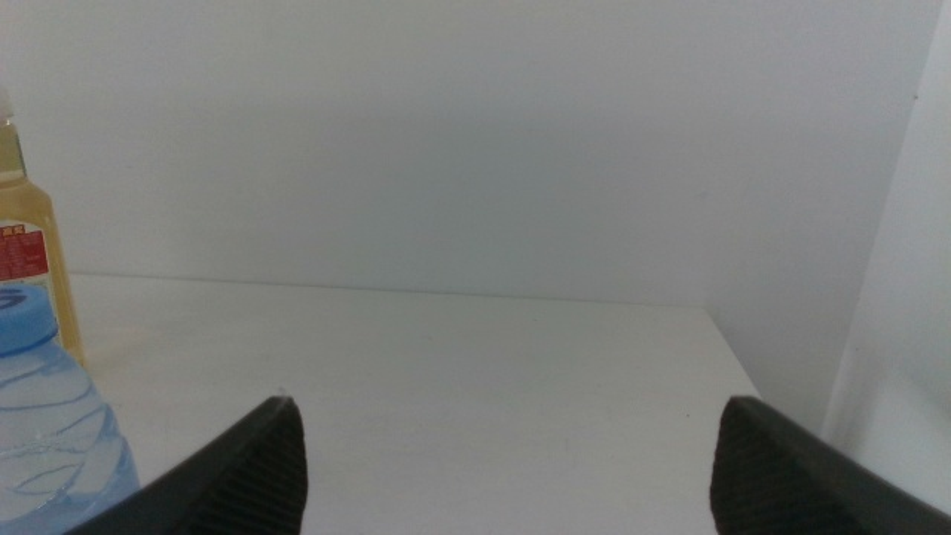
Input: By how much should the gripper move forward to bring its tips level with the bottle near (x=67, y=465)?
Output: 9.5 cm
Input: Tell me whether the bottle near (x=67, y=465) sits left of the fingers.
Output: yes
